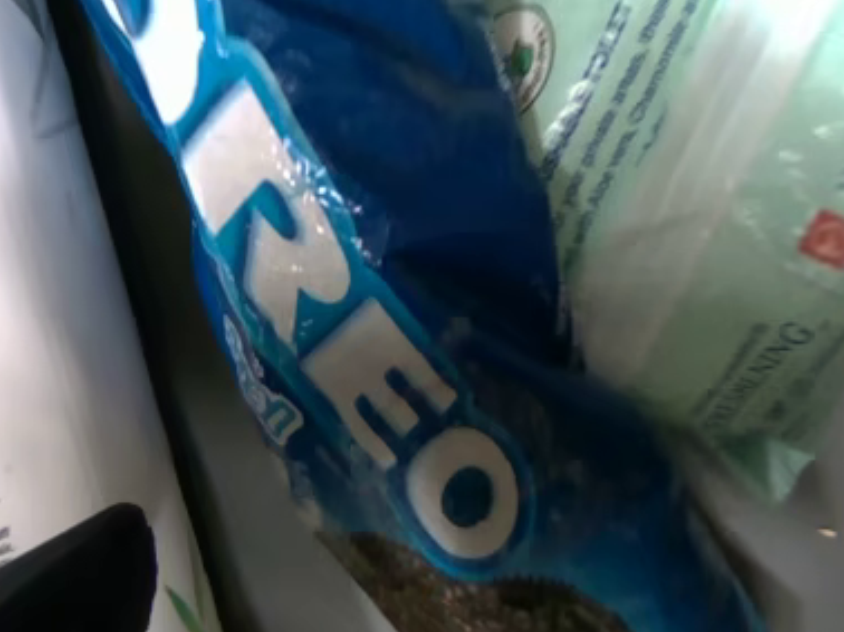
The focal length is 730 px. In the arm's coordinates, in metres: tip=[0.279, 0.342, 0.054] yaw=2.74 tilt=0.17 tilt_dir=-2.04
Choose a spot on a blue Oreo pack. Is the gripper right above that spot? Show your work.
Blue Oreo pack: at (282, 1)
Spot straight below the gripper: (488, 550)
Offset right in the picture ≈ -0.019 m
Offset up in the picture ≈ 0.066 m
Picture right, in the arm's axes = (cos(yaw), sin(yaw)) = (cos(2.74), sin(2.74)) = (-0.920, 0.391)
Picture up, in the arm's axes = (-sin(yaw), cos(yaw)) = (-0.391, -0.920)
Move = offset right * picture right + offset up * picture up = -0.019 * (-0.920, 0.391) + 0.066 * (-0.391, -0.920) = (-0.008, -0.068) m
Goal = tip + move = (0.279, 0.342) + (-0.008, -0.068) = (0.271, 0.274) m
Length of the move = sqrt((-0.008)^2 + (-0.068)^2) = 0.068 m
Lined up (within 0.02 m)? 0.068 >= 0.02, so no
